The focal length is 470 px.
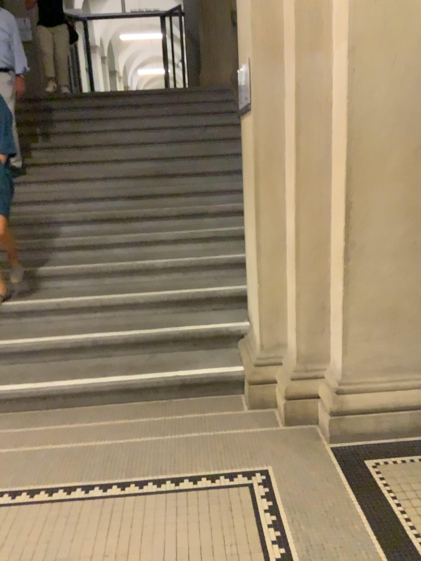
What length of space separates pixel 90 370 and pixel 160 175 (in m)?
2.28

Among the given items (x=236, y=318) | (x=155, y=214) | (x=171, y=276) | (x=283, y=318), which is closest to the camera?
(x=283, y=318)

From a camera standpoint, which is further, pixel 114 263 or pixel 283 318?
pixel 114 263

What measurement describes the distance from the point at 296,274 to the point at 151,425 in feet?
3.64

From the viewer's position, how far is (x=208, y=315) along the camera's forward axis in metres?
3.18

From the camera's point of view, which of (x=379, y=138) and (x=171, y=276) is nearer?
(x=379, y=138)

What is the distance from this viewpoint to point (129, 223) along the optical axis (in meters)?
3.99

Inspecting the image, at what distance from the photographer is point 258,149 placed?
2471mm

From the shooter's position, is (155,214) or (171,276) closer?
(171,276)

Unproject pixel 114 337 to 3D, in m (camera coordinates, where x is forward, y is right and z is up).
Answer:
(3.05, -0.62, -0.41)

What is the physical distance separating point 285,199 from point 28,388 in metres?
1.82

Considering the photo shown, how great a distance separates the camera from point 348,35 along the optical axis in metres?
1.93

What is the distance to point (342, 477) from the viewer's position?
2033 mm

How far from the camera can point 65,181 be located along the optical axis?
14.9 feet

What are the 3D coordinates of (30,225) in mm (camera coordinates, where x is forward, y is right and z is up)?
(4020, -1522, 414)

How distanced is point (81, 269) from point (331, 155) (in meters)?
2.17

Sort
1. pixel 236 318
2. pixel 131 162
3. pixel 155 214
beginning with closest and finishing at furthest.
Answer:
pixel 236 318
pixel 155 214
pixel 131 162

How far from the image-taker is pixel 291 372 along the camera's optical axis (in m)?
2.51

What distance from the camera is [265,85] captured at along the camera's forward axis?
90.4 inches

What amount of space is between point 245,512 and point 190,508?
224 millimetres

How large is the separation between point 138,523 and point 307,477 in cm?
74

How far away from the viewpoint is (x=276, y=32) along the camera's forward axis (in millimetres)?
2199

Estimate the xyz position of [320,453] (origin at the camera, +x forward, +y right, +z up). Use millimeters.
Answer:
(2217, 519, -842)
